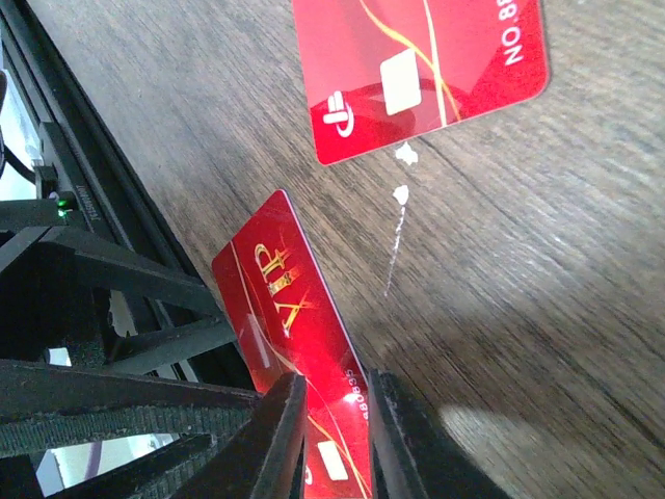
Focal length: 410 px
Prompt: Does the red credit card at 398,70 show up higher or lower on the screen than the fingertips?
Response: Higher.

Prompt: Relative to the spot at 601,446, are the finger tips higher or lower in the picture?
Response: Higher.

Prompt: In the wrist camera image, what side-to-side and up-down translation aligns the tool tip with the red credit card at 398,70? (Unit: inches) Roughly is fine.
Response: 0 in to the right, 3 in up.

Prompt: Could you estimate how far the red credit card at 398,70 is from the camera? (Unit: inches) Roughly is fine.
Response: 3 in.

